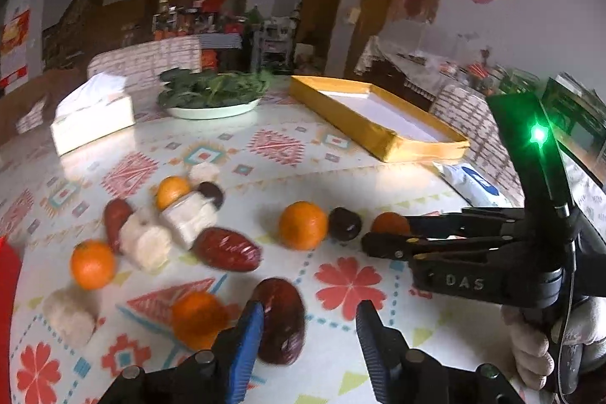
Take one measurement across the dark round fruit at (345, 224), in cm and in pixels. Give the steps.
True span ~ 2.6 cm
Endpoints: (345, 208), (345, 241)
Apparent span = 241 - 208 = 33 px
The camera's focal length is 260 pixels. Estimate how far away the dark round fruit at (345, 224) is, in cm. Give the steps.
Depth = focal length * true span / apparent span = 260 * 2.6 / 33 = 20.5 cm
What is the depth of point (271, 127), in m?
0.348
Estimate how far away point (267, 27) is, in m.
2.744
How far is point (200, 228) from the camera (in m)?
0.165
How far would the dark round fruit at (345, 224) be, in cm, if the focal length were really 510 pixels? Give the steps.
Depth = focal length * true span / apparent span = 510 * 2.6 / 33 = 40.2 cm
